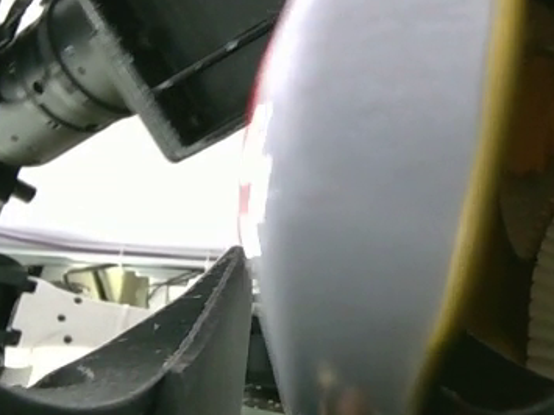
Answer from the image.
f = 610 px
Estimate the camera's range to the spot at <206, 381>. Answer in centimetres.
8.9
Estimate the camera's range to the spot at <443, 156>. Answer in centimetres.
7.2
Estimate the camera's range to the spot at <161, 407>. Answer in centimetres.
6.5
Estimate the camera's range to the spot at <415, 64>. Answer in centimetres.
7.4
